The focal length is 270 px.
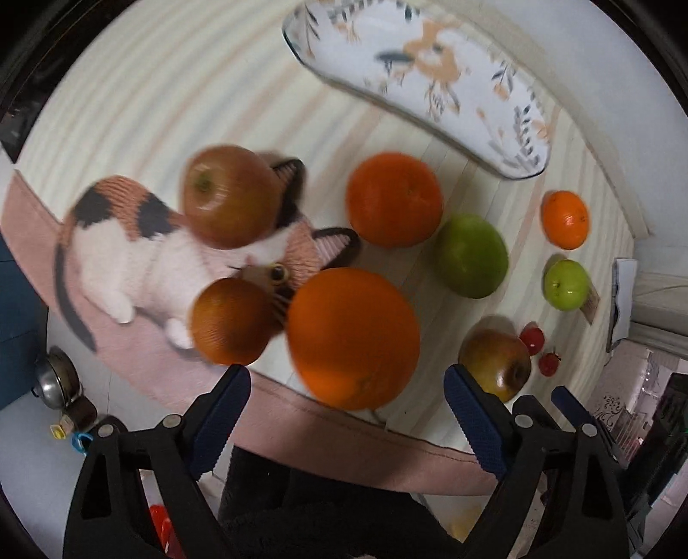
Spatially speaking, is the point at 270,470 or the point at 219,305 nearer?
the point at 219,305

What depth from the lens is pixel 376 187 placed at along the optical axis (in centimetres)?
14.5

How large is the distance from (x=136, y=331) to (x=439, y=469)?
341 mm

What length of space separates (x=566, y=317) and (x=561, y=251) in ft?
0.28

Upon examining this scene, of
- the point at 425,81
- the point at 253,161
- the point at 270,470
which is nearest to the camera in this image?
the point at 253,161

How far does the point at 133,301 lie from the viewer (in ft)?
0.55

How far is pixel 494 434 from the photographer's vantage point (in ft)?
0.21

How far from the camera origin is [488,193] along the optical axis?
8.20 inches

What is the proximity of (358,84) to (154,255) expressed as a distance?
217 mm

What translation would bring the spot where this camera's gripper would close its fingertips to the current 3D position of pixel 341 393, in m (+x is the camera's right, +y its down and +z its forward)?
(-0.002, 0.019, 0.003)

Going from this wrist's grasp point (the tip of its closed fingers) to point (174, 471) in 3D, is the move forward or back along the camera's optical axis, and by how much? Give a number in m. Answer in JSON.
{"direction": "back", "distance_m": 0.086}

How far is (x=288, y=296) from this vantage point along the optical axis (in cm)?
19.1

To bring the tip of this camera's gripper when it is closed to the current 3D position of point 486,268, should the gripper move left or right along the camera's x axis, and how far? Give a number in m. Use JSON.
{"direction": "right", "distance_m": 0.096}

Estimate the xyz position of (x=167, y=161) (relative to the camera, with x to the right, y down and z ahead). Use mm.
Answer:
(-146, -106, 161)

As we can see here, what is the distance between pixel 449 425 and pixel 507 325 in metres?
0.12

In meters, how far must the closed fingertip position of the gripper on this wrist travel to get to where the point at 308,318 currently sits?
0.03

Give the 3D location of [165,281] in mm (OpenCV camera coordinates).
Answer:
(-142, -8, 172)

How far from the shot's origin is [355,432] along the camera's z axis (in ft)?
0.70

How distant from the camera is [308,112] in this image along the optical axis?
0.573ft

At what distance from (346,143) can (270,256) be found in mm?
105

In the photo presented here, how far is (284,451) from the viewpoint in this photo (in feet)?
0.67

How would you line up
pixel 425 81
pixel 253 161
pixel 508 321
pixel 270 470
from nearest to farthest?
pixel 253 161 < pixel 425 81 < pixel 508 321 < pixel 270 470

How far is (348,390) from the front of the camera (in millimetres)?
133

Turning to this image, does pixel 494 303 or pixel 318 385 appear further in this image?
pixel 494 303

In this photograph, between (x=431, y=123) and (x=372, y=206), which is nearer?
(x=372, y=206)

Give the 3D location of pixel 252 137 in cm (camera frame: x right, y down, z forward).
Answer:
(-7.3, -12.0, 17.1)
